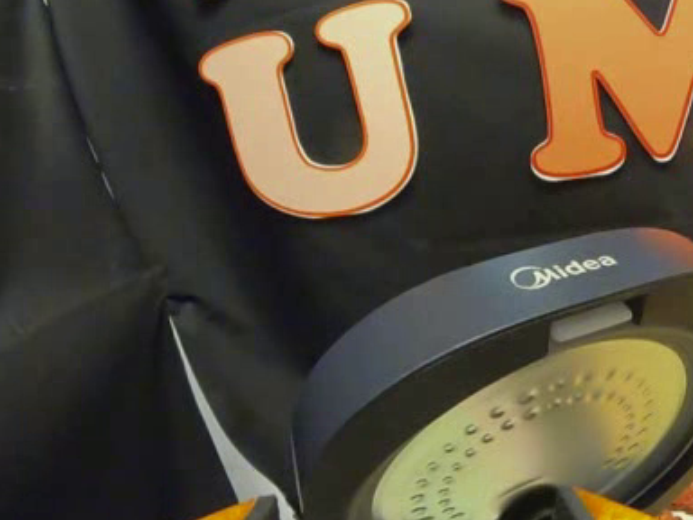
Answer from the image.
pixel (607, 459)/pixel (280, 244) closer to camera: pixel (607, 459)
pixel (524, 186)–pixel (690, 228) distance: 23.3 cm
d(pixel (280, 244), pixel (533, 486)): 73.4 cm
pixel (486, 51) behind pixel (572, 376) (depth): 47.7 cm
